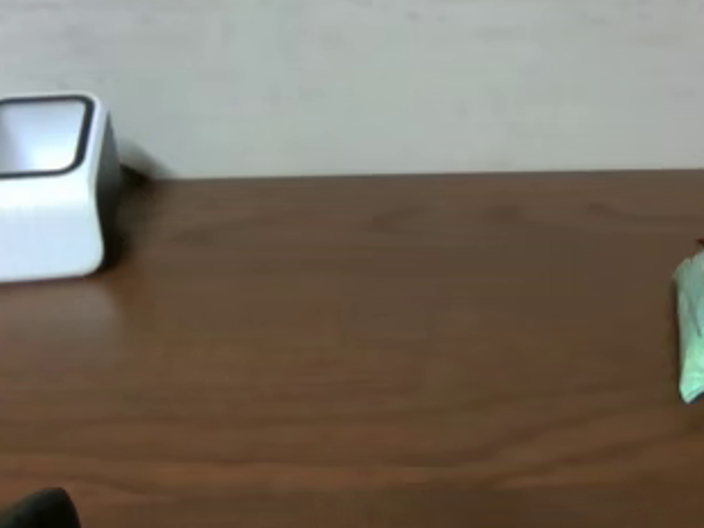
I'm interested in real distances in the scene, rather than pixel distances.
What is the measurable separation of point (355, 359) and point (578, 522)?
15.3 centimetres

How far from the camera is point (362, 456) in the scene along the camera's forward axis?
0.337m

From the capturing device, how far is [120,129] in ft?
1.965

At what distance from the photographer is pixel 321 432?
35.4 centimetres

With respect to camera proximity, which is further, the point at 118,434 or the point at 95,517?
the point at 118,434

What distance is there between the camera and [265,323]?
43.7 centimetres

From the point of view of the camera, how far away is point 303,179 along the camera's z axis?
2.031ft

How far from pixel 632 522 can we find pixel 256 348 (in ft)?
0.721

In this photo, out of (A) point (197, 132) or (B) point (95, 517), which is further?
(A) point (197, 132)

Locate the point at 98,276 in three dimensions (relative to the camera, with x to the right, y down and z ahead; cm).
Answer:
(-16.2, 0.8, 49.5)

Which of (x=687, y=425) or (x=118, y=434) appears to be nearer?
(x=687, y=425)

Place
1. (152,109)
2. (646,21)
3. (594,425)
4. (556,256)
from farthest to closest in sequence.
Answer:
(152,109)
(646,21)
(556,256)
(594,425)

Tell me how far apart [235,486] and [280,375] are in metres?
0.077

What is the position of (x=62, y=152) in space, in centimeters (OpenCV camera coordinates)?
(-18.2, -7.1, 49.0)

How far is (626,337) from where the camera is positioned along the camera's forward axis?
0.404 metres

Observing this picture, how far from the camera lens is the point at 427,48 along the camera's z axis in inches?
22.05

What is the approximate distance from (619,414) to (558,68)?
0.314 metres

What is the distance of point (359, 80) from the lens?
574 millimetres

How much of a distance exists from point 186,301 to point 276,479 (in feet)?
0.549

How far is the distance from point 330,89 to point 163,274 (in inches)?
7.72

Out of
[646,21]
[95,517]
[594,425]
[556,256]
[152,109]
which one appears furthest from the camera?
[152,109]

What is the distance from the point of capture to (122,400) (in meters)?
0.385

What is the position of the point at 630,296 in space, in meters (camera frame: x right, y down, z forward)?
(0.174, 0.020, 0.441)
